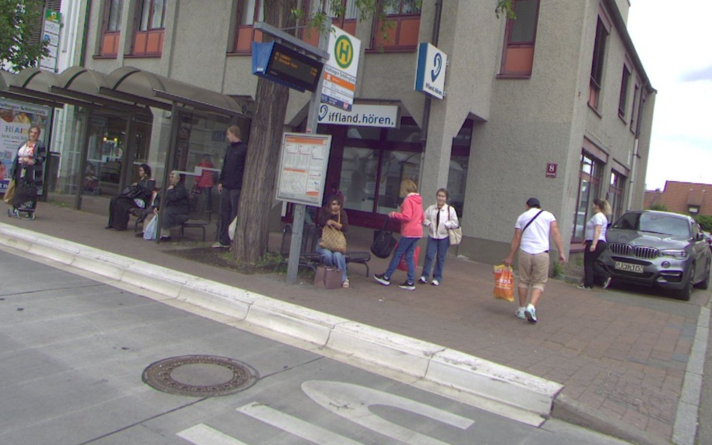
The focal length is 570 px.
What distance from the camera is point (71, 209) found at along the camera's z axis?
13344 millimetres

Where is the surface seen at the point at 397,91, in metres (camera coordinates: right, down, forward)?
(0.84, -2.50, 11.25)

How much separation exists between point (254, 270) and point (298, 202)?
1.45m

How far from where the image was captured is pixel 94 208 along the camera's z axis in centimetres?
1450

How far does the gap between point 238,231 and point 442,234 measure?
316 cm

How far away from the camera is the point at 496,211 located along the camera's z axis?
12398 millimetres

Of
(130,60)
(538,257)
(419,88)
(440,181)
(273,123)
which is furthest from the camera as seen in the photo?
(130,60)

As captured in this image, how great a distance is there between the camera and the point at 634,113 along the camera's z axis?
21284mm

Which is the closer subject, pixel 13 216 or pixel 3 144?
pixel 13 216

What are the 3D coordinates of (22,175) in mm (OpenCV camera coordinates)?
(-5821, -788, 10168)

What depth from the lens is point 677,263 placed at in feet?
35.1

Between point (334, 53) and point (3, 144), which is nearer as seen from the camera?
point (334, 53)

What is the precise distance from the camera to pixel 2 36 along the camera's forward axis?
13042mm

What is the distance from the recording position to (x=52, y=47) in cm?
1727

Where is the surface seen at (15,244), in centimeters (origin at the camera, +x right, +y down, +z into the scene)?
(-472, 29, 812)

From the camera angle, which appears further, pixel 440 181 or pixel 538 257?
pixel 440 181

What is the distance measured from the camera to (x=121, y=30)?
1598 cm

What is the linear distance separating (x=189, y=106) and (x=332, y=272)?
3.93 metres

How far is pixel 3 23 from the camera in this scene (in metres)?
13.2

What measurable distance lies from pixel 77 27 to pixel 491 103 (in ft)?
41.0

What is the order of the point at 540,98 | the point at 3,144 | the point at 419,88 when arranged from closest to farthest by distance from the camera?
1. the point at 419,88
2. the point at 540,98
3. the point at 3,144

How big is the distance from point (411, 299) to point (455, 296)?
1042 mm

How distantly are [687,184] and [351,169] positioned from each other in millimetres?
77298
